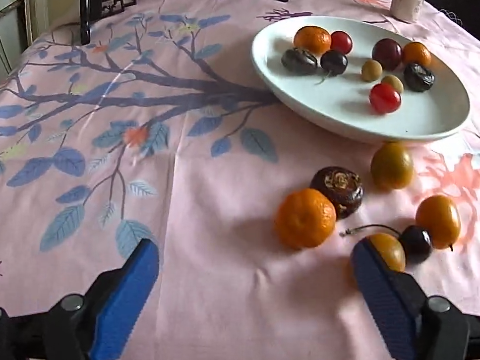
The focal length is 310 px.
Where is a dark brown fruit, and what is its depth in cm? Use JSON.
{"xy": [340, 190], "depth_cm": 20.8}
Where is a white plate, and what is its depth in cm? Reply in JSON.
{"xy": [427, 123], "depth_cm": 28.3}
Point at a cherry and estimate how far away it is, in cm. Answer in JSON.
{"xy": [416, 243], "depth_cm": 17.2}
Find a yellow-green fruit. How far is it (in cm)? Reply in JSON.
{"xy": [392, 166], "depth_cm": 21.5}
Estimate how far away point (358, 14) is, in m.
0.505
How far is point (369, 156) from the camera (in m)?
0.257
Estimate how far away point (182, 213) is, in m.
0.210
